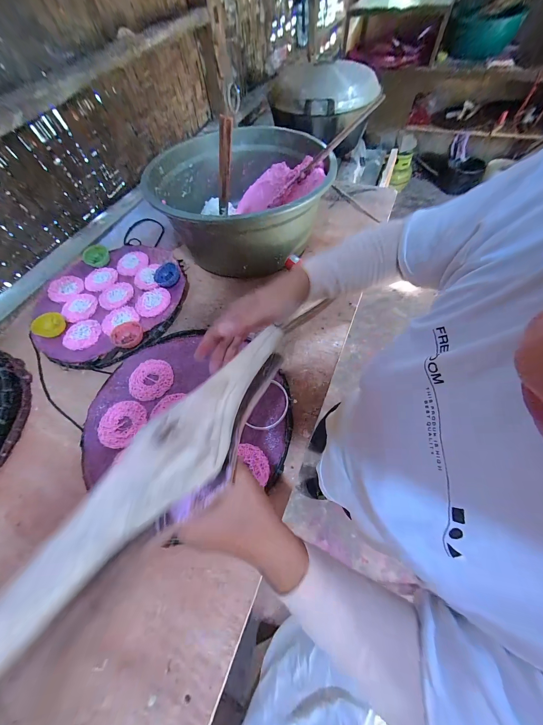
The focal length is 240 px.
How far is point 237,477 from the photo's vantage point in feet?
0.670

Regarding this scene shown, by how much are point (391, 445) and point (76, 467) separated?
18.78 inches

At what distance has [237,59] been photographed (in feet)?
3.438

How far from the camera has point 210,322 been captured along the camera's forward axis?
0.533 meters

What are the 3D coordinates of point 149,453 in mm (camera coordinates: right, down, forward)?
(-78, 58, 155)

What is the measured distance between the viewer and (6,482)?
40.4cm

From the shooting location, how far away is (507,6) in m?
1.477

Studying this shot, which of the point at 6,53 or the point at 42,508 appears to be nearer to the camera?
the point at 42,508

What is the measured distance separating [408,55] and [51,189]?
2321 mm

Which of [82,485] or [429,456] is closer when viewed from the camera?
[429,456]

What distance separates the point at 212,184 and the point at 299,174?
29.3 cm

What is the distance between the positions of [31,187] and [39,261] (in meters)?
0.189

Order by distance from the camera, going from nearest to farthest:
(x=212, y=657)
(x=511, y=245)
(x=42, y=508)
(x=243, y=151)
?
1. (x=511, y=245)
2. (x=212, y=657)
3. (x=42, y=508)
4. (x=243, y=151)

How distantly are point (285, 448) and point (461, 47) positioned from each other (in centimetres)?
262.7

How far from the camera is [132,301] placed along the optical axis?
22.38 inches

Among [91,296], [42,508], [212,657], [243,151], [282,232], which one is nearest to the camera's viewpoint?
[212,657]

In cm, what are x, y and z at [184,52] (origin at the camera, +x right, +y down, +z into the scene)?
(-29.8, -106.2, 83.3)

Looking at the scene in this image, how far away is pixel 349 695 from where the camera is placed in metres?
0.688

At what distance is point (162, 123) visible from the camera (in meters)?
0.898

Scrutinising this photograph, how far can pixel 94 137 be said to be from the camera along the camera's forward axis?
2.362 ft

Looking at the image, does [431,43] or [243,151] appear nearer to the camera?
[243,151]

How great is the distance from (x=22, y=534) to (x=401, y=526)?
0.524 metres

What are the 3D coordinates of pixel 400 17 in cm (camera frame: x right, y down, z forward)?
(78.1, -209.2, 147.3)
